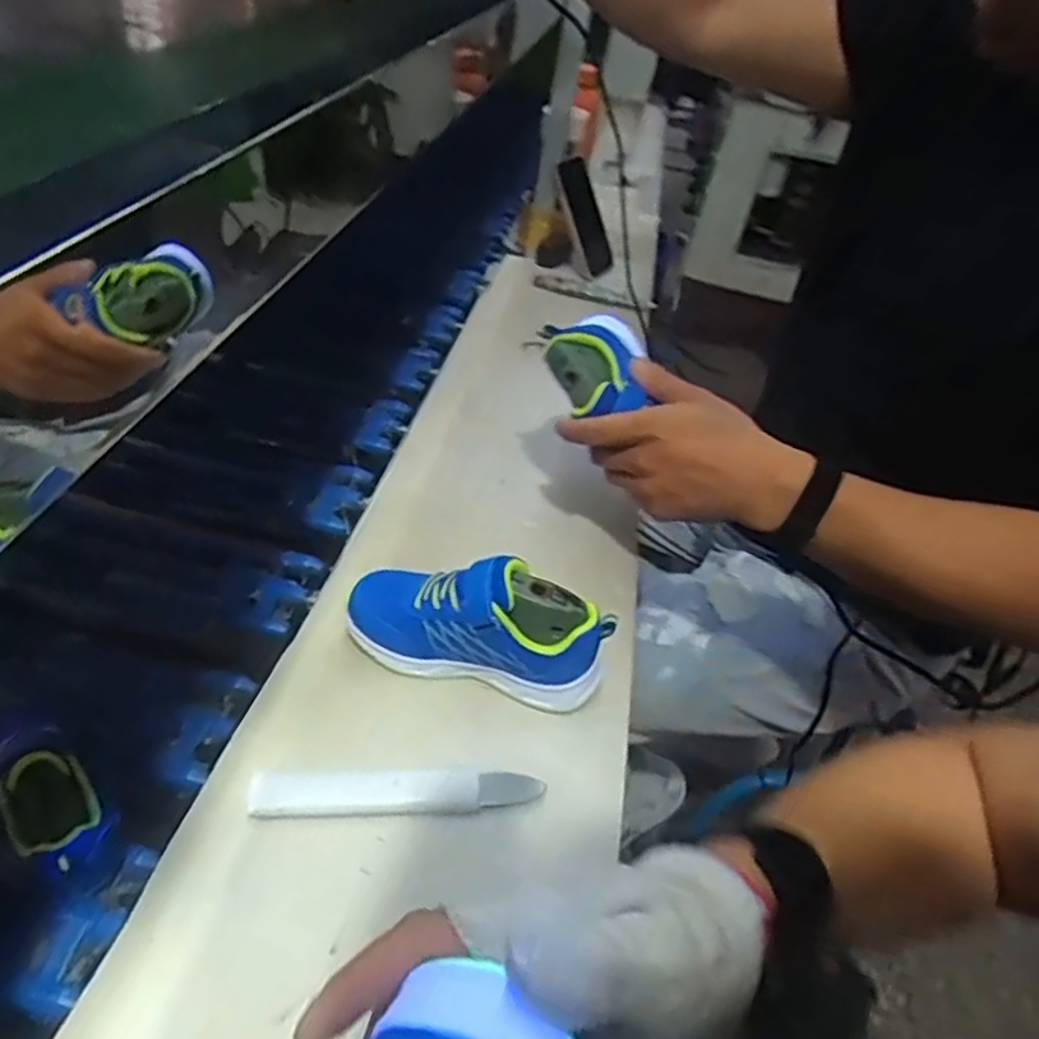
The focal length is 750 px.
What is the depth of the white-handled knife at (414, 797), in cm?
44.3
